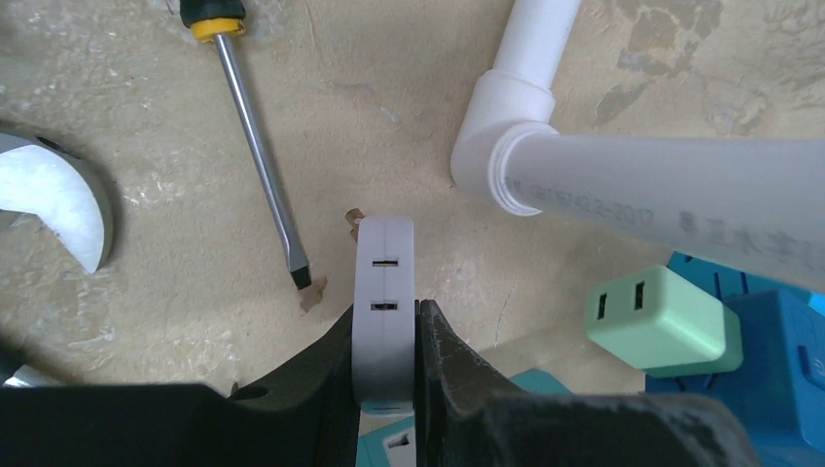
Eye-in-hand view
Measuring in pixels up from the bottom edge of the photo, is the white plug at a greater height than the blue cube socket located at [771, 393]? yes
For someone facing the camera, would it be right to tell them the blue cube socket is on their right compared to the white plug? no
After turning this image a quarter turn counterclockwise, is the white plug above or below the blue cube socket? below
